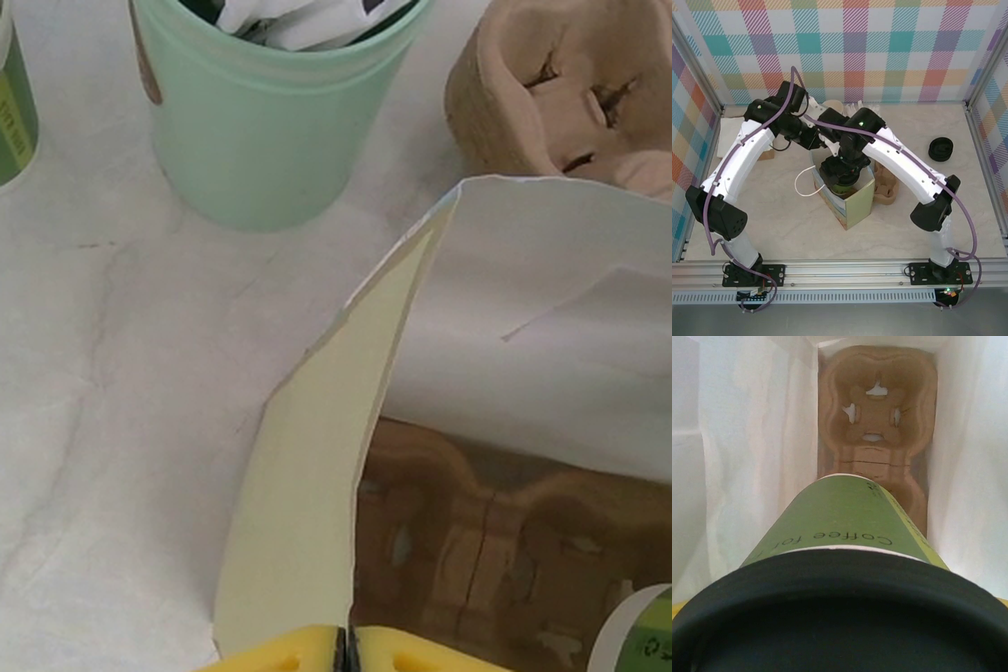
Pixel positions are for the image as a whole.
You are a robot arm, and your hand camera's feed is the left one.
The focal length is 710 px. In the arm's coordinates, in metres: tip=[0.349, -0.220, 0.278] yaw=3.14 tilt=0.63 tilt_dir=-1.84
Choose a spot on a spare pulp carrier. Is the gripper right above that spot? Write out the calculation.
Spare pulp carrier: pixel (595, 68)
Spot straight below the gripper: (243, 545)
Offset right in the picture ≈ 0.168 m
Offset up in the picture ≈ 0.230 m
Picture right, in the arm's axes = (cos(yaw), sin(yaw)) = (cos(3.14), sin(3.14)) = (-1.000, 0.002)
Picture up, in the arm's axes = (-sin(yaw), cos(yaw)) = (-0.002, -1.000)
Move = offset right · picture right + offset up · picture up = 0.168 · (-1.000, 0.002) + 0.230 · (-0.002, -1.000) = (-0.168, -0.230) m
New position = tip + move = (0.349, -0.220) + (-0.168, -0.230) = (0.181, -0.450) m
Length of the move = √((-0.168)² + (-0.230)²) = 0.285 m
Lined up (within 0.02 m)? 0.285 ≥ 0.02, so no
